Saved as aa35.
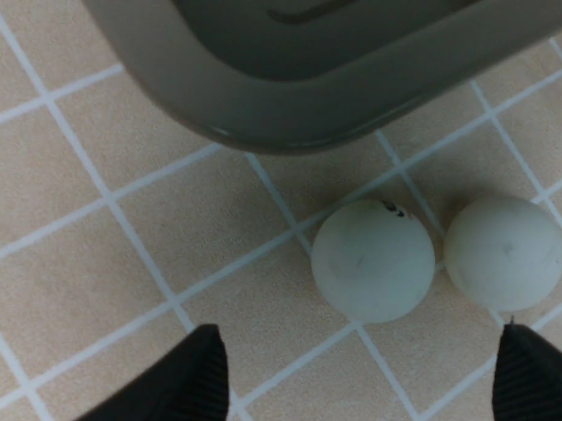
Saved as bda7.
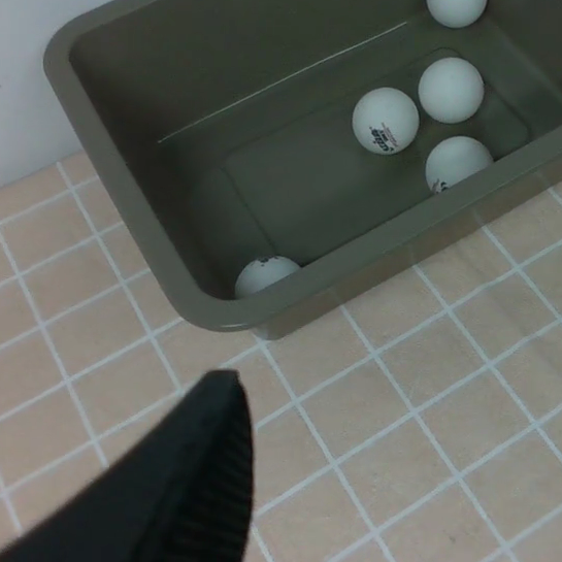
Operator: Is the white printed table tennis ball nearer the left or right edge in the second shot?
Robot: right
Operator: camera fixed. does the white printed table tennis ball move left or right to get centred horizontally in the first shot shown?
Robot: left
